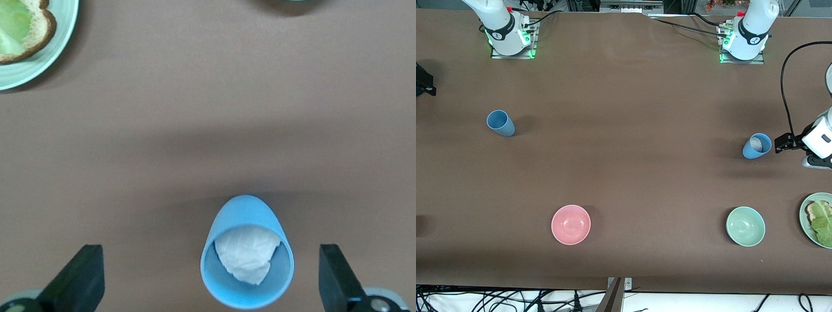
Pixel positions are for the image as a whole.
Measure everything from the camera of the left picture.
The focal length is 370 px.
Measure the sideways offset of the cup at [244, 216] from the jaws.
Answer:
1.8 centimeters right
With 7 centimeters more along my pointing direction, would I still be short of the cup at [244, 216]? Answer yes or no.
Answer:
Yes
